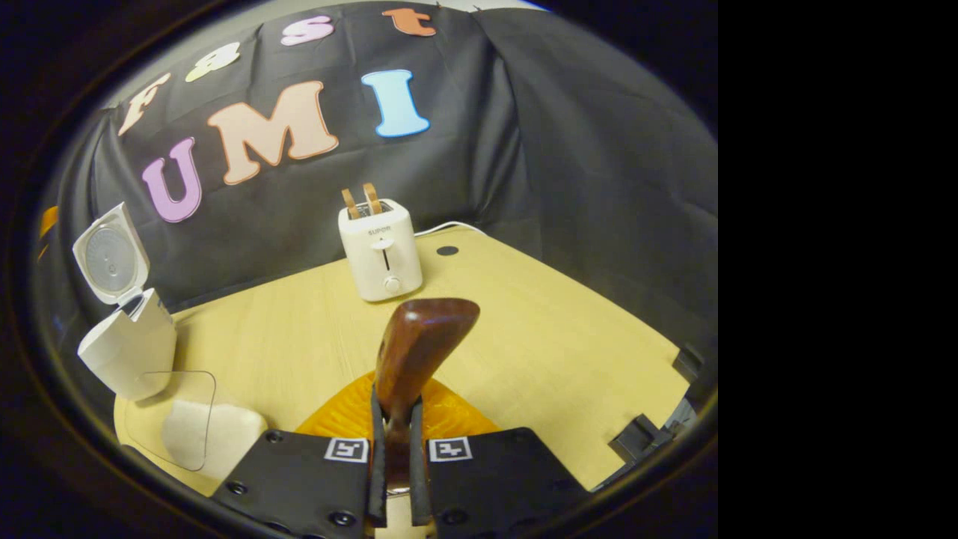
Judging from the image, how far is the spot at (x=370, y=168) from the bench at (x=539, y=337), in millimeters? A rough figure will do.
643 millimeters
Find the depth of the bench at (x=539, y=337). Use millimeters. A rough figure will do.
250 millimeters
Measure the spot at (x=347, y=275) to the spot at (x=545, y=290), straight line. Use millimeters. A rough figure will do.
431 millimeters
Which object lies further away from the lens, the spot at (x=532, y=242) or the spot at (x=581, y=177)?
The spot at (x=532, y=242)
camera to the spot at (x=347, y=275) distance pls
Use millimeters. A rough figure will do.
572 millimeters
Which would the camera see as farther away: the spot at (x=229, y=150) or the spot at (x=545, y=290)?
The spot at (x=229, y=150)
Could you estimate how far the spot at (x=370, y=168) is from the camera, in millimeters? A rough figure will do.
655 millimeters
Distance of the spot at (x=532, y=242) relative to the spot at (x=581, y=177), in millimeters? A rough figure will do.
371 millimeters
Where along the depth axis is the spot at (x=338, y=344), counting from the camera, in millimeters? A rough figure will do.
358 millimeters
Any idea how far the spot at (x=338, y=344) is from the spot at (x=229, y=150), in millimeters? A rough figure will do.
692 millimeters
